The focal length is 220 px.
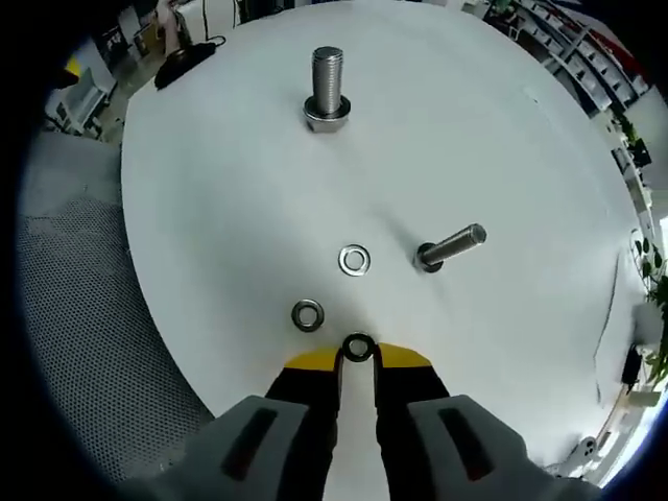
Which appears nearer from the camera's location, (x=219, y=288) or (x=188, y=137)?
(x=219, y=288)

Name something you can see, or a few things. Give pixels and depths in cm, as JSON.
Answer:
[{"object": "small dark washer", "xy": [357, 348], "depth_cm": 12.2}, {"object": "brighter silver washer", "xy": [354, 260], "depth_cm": 13.4}]

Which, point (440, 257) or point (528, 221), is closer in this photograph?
point (440, 257)

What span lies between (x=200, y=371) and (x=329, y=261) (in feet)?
0.395

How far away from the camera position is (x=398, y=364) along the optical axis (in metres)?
0.083

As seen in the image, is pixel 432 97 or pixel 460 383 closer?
pixel 460 383

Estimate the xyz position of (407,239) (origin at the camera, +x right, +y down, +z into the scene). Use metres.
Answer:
(0.039, -0.007, 0.139)

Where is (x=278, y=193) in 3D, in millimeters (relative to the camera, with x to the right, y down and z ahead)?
(-47, -38, 141)

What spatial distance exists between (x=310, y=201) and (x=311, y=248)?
3.1 cm

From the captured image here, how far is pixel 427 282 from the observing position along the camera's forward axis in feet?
0.439

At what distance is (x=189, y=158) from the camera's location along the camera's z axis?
0.145 m

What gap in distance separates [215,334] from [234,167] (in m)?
0.121

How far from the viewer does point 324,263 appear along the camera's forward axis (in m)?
0.132

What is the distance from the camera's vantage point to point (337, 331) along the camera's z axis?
0.407 feet

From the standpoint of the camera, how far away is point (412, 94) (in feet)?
0.570

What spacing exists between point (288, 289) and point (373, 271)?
0.171 feet

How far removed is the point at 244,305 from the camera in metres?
0.123

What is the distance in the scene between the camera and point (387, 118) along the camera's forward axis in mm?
162
